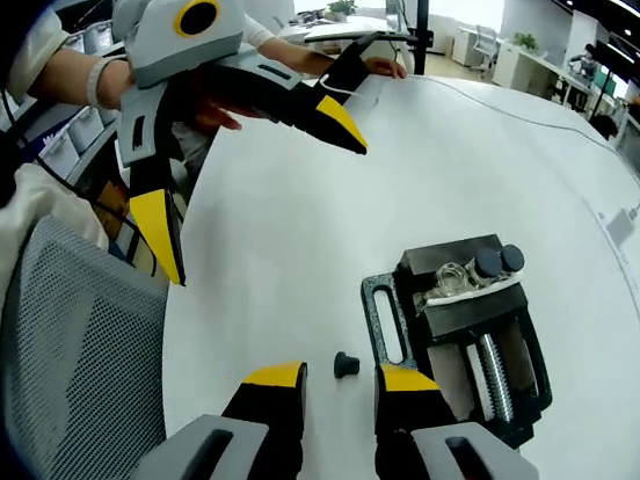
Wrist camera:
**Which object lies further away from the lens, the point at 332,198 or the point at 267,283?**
When the point at 332,198 and the point at 267,283 are compared by camera distance, the farther is the point at 332,198.

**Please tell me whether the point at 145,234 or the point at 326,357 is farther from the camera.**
Looking at the point at 145,234 and the point at 326,357, the one further back is the point at 326,357.

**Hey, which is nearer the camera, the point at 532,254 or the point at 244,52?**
Of the two, the point at 532,254 and the point at 244,52, the one nearest the camera is the point at 244,52.

